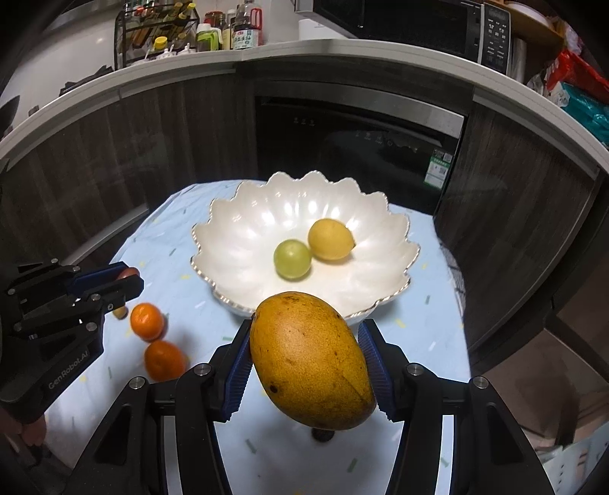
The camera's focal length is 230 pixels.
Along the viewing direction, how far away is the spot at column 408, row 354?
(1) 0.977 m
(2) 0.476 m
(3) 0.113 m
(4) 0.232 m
4
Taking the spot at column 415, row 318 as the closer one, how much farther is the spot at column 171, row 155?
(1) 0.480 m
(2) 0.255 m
2
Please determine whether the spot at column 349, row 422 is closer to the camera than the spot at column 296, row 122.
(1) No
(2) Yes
2
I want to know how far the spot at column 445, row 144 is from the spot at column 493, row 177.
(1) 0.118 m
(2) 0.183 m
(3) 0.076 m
1
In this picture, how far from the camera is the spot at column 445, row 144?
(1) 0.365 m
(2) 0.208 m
1
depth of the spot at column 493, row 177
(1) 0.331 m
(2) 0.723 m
1
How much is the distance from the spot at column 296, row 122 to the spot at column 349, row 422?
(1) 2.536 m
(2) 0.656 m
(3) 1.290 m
2
